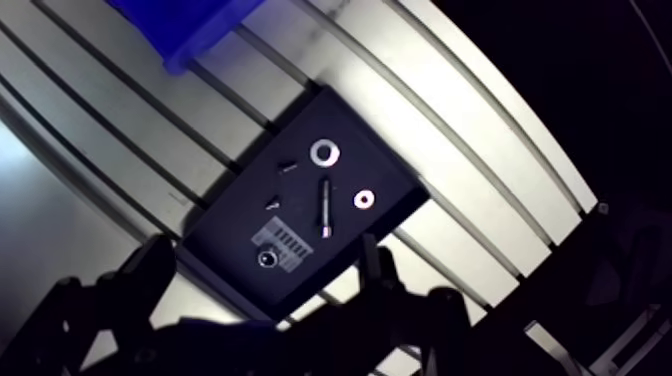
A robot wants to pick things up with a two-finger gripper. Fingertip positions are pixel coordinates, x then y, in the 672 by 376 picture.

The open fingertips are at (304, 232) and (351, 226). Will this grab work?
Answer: Yes

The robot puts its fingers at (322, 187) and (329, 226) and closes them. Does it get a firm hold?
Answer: No

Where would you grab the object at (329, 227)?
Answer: [[308, 206], [344, 205]]

